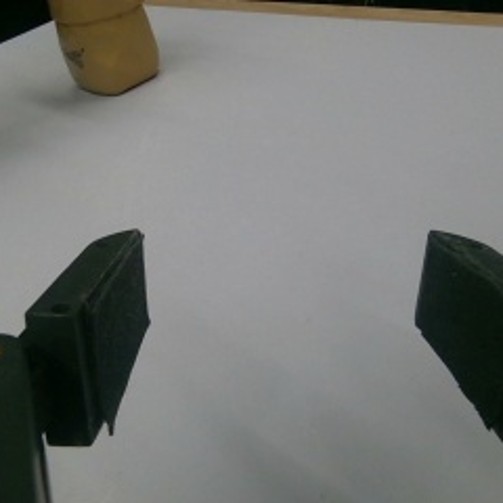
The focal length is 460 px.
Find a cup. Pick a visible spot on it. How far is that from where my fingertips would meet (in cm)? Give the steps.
Where the fingertips would meet: at (282, 286), depth ≈ 11.2 cm
Cup: at (107, 47), depth ≈ 35.1 cm
Forward = object depth − fingertip depth = 35.1 − 11.2 = 23.9 cm
Right of the fingertips ≈ -11.5 cm
Down from the fingertips ≈ -16.8 cm
Total distance = √(forward² + right² + down²) = √(23.9² + (-11.5)² + (-16.8)²) = 31.4 cm
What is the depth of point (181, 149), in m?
0.291
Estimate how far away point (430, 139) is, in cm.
25.6
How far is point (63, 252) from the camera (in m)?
0.233
